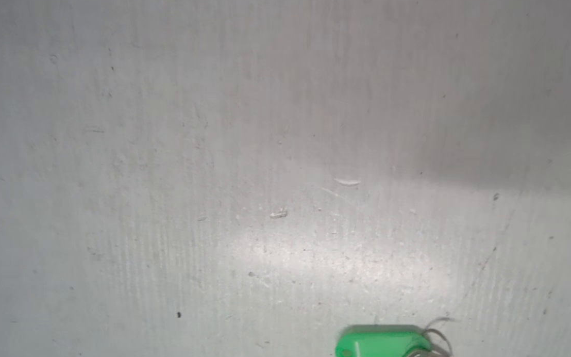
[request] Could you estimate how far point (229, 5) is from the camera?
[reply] 6 inches.
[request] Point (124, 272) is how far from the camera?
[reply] 8 inches.
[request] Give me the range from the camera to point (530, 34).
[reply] 4 inches.
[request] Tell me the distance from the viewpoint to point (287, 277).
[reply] 7 inches.
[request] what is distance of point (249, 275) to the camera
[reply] 7 inches.
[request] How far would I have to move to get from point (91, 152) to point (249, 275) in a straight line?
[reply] 4 inches.
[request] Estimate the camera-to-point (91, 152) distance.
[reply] 7 inches.
